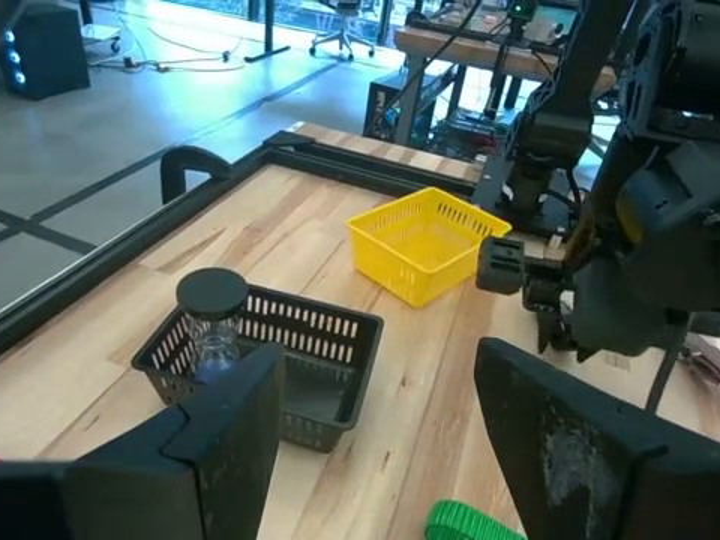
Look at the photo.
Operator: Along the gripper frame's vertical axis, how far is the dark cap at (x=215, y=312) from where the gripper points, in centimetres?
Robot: 7.0 cm down
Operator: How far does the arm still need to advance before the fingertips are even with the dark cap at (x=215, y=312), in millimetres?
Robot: 179 mm
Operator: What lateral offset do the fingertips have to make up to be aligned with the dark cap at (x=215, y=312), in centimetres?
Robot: 9.0 cm to the left
